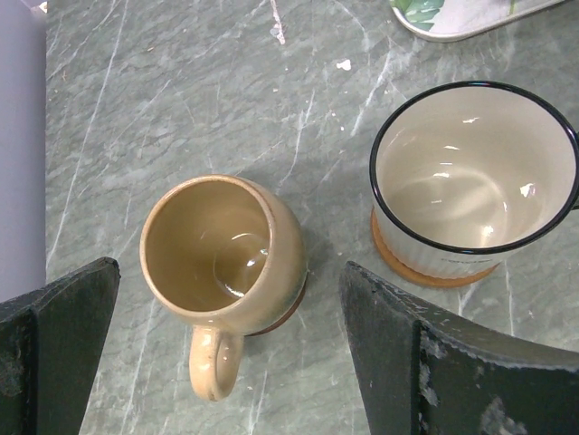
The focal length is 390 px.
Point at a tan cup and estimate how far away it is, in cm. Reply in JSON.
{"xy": [223, 258], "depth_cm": 30.2}
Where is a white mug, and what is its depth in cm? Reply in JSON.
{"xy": [481, 163], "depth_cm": 24.2}
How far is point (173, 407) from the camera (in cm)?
30.0
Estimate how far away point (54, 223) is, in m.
0.393
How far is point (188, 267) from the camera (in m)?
0.270
